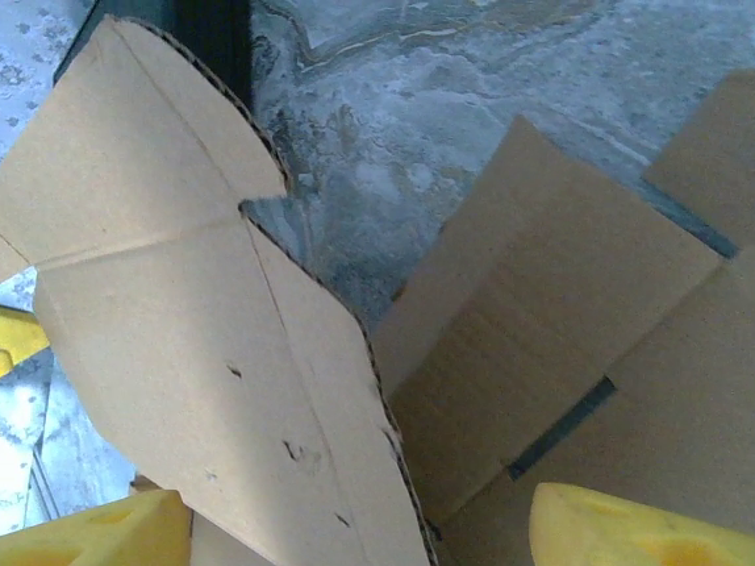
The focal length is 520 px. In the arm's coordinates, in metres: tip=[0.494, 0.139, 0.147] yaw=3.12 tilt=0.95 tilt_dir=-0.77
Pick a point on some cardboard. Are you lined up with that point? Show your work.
Cardboard: pixel (714, 167)
Going straight down, the gripper lands at: (599, 450)
Error right in the image ≈ 0.043 m
Error up in the image ≈ 0.085 m
Image right, in the arm's axes = (cos(yaw), sin(yaw)) = (cos(3.12), sin(3.12)) = (-1.000, 0.022)
Image up, in the arm's axes = (-sin(yaw), cos(yaw)) = (-0.022, -1.000)
Move = error right * image right + error up * image up = 0.043 * (-1.000, 0.022) + 0.085 * (-0.022, -1.000) = (-0.045, -0.084) m
Goal = tip + move = (0.494, 0.139) + (-0.045, -0.084) = (0.449, 0.055) m
Distance to move = sqrt((-0.045)^2 + (-0.084)^2) = 0.095 m
Lined up (within 0.02 m)? 0.095 >= 0.02, so no
